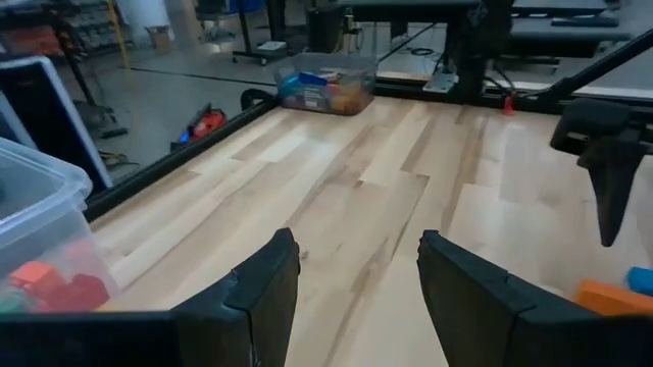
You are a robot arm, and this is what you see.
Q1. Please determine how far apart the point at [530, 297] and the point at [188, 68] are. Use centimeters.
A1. 488.8

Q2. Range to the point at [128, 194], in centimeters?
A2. 45.2

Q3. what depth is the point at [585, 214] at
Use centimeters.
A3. 36.9

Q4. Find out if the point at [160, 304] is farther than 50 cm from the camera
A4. nope

